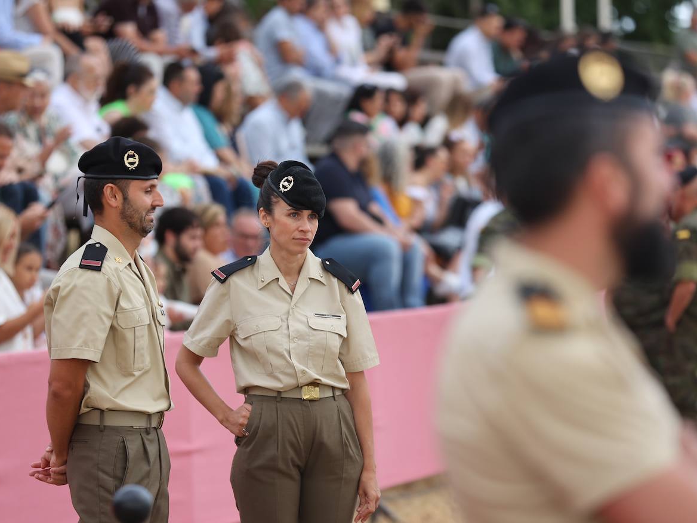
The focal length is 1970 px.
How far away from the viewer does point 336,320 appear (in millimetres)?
7785

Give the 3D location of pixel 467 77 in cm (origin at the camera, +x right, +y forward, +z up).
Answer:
(171, 2840, 264)

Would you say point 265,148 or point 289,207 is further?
point 265,148

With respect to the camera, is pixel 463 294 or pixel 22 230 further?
pixel 463 294

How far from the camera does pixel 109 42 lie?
66.1 feet

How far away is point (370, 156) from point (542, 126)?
15747 millimetres

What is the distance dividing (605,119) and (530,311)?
0.37 meters

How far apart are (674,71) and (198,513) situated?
20.7 meters

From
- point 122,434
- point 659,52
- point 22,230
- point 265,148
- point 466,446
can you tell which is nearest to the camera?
point 466,446

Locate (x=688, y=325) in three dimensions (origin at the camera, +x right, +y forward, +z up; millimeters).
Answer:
(2552, 14852, -477)

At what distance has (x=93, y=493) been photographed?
7.01 meters

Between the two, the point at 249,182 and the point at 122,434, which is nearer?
the point at 122,434

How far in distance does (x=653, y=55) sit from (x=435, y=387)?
34.8 m

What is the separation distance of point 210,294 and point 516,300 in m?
4.88

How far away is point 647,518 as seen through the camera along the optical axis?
2.80 metres

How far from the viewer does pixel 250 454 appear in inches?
301

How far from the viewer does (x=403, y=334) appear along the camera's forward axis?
1368 cm

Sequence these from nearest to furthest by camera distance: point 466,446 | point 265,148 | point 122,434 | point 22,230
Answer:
point 466,446 → point 122,434 → point 22,230 → point 265,148

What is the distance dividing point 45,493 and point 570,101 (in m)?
6.55

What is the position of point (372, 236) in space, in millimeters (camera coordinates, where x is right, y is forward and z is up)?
(203, 16597, 208)

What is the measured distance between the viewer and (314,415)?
7.62 meters

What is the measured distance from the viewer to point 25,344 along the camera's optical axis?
11.3 metres

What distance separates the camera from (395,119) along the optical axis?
23915mm
